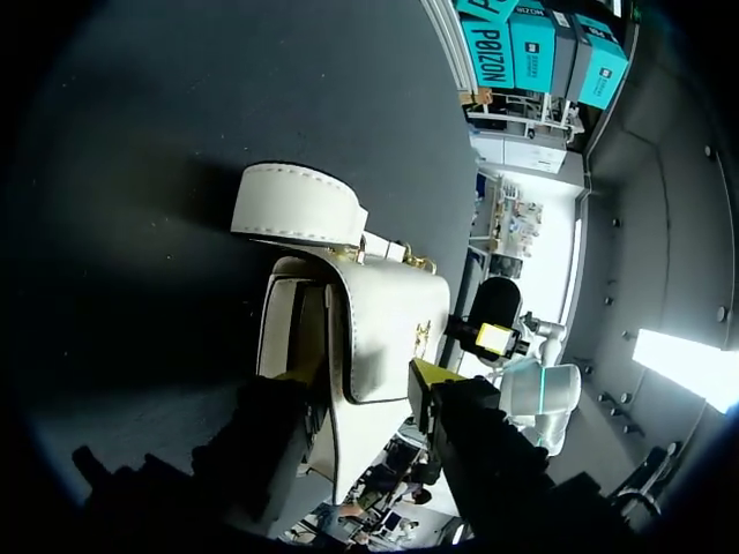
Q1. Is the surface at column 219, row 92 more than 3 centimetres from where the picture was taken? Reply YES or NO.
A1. YES

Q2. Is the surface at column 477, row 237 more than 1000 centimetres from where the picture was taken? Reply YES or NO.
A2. NO

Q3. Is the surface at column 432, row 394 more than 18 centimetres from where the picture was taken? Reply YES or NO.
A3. NO

